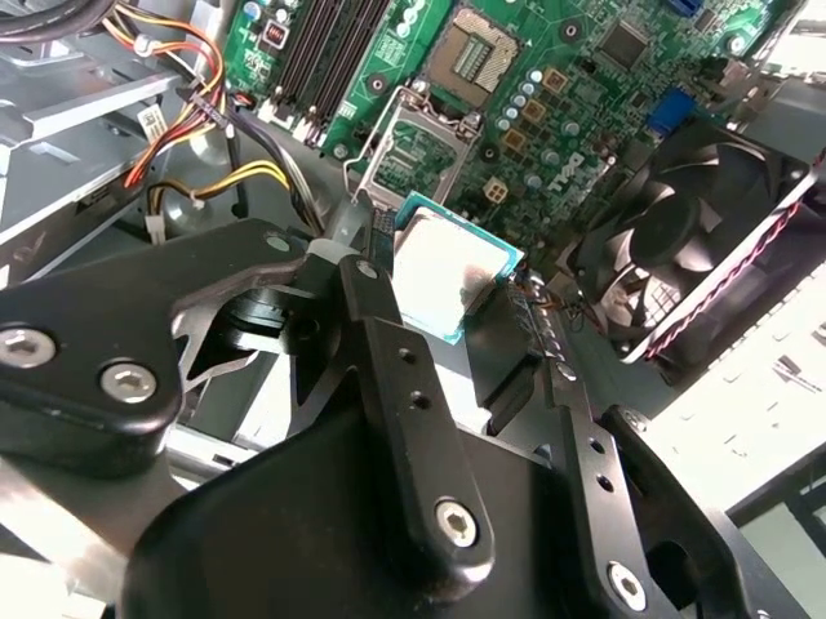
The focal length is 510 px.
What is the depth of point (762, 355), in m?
0.182
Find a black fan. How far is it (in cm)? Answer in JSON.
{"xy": [685, 246], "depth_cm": 20.5}
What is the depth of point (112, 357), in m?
0.065
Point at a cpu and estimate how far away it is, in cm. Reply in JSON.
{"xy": [445, 276], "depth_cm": 15.0}
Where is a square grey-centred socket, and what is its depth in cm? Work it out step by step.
Pixel: (473, 56)
Edge pixels: (441, 38), (503, 78)
Size in pixels = √((503 − 441)² + (78 − 38)²) = 74 px
True size ≈ 3.9 cm
Distance from the camera = focal length × true size / size in pixels = 510 × 3.9 / 74 = 26.9 cm
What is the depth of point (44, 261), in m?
0.231
